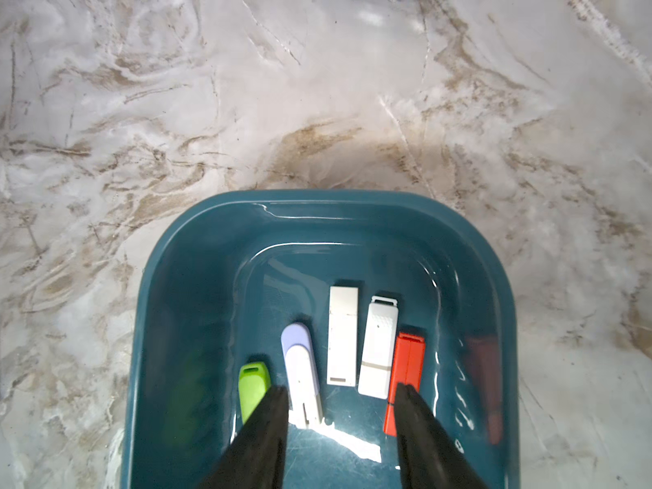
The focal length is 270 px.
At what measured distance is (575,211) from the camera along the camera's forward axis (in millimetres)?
157

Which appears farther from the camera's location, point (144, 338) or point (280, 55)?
point (280, 55)

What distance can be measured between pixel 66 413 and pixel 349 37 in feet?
1.071

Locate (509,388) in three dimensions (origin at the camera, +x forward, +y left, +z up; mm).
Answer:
(101, -70, -51)

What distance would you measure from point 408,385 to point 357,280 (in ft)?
0.287

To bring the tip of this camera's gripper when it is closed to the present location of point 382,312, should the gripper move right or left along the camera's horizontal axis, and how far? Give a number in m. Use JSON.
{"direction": "right", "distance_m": 0.028}

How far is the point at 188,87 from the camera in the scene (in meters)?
0.213

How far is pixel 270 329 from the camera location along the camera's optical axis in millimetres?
184

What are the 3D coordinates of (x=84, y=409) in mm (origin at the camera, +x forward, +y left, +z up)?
(212, 175, -112)

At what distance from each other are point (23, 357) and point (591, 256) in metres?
0.402

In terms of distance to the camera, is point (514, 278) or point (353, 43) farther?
point (353, 43)

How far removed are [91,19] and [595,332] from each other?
0.418 meters

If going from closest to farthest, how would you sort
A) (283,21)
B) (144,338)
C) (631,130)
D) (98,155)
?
1. (144,338)
2. (631,130)
3. (283,21)
4. (98,155)

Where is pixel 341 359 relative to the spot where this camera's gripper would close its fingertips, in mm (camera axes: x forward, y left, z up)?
(73, -3, -16)

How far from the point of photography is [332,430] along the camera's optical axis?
0.569 feet

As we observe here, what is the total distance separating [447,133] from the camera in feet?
0.572

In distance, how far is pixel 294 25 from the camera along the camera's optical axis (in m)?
0.200

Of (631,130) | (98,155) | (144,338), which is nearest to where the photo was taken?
(144,338)

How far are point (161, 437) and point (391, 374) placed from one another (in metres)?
0.126

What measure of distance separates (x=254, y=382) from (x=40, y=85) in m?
0.284

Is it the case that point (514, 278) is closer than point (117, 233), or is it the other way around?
point (514, 278)

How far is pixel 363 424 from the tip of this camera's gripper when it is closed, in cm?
9.3

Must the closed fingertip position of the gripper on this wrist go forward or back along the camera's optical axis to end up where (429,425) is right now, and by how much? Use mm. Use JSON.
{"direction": "back", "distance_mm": 24}

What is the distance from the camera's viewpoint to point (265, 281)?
0.187m

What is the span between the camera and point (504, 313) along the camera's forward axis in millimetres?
102

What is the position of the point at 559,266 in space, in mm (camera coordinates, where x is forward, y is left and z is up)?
(156, -141, -12)

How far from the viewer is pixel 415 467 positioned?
77 millimetres
